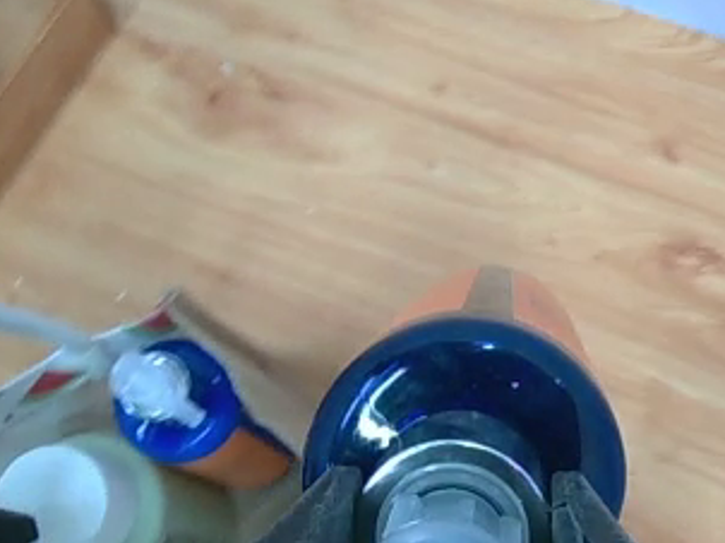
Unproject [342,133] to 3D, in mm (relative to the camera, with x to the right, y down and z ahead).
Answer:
(-11, -86, 607)

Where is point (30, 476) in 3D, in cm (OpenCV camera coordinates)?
(-13.5, 8.5, 39.7)

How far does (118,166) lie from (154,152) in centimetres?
2.4

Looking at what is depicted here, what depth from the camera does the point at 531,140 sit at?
1.929 ft

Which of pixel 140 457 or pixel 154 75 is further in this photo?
pixel 154 75

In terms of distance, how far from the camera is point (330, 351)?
0.561 m

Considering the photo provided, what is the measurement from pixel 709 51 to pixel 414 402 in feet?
1.682

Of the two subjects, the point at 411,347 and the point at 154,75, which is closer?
the point at 411,347

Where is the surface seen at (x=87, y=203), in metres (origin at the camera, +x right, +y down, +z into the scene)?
(-0.168, -0.041, 0.616)

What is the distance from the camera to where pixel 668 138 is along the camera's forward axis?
0.575 metres

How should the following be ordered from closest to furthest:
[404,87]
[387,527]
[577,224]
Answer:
[387,527] < [577,224] < [404,87]

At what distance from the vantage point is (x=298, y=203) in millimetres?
595

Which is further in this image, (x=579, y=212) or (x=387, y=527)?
(x=579, y=212)

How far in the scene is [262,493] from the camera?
0.522 metres

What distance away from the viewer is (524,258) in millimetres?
562

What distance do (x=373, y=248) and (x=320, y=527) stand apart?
0.465m

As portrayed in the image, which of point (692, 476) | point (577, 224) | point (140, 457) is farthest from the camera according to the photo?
point (577, 224)

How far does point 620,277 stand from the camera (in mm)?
550

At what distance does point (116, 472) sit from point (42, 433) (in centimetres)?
7.1

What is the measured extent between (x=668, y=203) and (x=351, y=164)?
198 millimetres

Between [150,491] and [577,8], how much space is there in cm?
40.5

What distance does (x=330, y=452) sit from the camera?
0.509 ft

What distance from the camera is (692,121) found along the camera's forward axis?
57.7 cm
